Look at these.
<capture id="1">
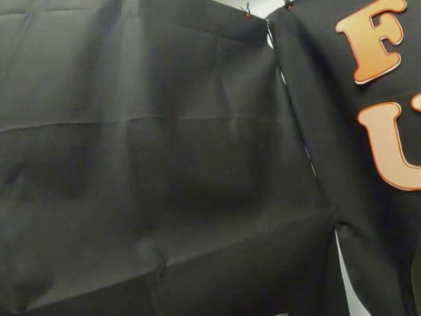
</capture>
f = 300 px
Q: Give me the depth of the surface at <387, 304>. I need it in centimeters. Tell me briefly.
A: Around 83.3 centimetres.
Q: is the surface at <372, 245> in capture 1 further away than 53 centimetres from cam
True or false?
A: true
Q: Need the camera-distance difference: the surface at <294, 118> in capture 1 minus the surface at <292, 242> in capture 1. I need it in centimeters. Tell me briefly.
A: 26.4 centimetres, approximately.
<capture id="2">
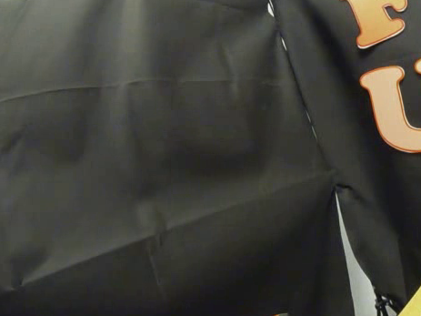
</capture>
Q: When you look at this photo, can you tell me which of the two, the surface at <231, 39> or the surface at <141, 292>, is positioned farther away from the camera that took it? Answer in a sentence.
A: I think the surface at <231, 39>.
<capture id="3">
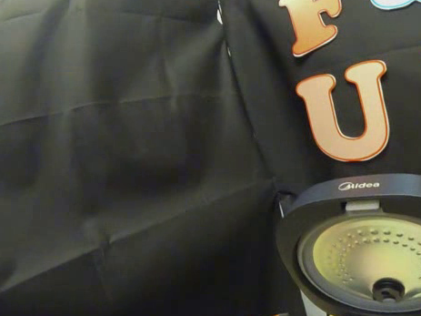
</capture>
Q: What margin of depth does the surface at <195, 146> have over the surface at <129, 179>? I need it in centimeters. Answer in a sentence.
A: It's 16.2 centimetres farther away.
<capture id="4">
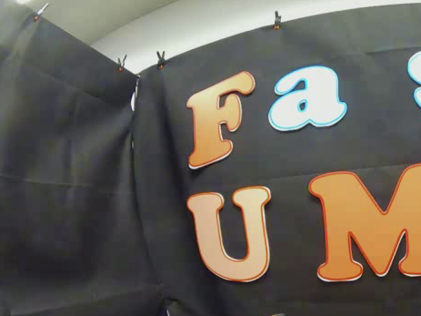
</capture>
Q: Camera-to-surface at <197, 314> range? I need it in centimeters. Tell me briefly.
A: Depth: 96.7 centimetres.
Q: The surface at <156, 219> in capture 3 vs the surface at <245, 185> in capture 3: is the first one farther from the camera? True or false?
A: false
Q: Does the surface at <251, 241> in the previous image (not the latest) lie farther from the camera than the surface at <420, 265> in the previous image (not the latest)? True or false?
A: true
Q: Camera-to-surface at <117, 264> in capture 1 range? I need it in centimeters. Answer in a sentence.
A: The camera is 58.4 centimetres from the surface at <117, 264> in capture 1.
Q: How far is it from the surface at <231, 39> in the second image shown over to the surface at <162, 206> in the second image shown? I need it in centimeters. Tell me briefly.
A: Looks like 65.5 centimetres.
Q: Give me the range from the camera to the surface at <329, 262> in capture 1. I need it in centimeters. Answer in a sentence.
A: That's 93.6 centimetres.
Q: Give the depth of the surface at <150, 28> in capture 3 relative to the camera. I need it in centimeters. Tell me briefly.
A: Looks like 95.9 centimetres.
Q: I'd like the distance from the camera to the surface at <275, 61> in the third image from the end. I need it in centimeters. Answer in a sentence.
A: The surface at <275, 61> in the third image from the end sits about 104.8 centimetres away.
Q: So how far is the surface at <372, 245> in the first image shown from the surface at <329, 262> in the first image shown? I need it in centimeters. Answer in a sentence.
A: It comes to 17.8 centimetres.
